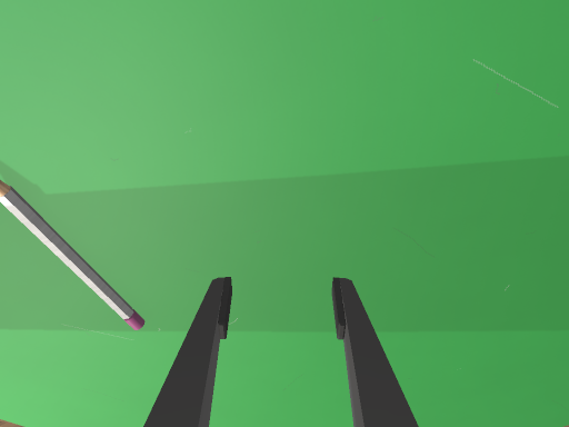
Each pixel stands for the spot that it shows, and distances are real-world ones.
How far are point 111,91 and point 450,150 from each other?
0.139m

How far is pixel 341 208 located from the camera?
21.0 centimetres

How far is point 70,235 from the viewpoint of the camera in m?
0.218

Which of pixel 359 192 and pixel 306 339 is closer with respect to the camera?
pixel 359 192

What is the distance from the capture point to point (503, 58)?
0.161m

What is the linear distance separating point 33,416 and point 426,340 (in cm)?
32.0

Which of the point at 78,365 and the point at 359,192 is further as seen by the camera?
the point at 78,365

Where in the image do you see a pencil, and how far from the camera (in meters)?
[68, 255], 0.219 meters

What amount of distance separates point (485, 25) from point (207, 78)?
0.100m

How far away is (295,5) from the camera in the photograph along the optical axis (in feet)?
0.480

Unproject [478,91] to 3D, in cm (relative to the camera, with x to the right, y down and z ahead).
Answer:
(7.5, -4.7, 17.0)

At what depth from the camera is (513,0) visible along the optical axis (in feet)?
0.482

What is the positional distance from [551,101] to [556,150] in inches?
1.03

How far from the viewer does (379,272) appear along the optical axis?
0.244 meters

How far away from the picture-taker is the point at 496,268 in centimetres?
24.4

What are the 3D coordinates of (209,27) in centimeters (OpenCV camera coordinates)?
(-2.6, -6.4, 15.1)

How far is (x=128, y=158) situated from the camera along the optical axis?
0.615 ft

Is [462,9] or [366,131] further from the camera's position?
[366,131]
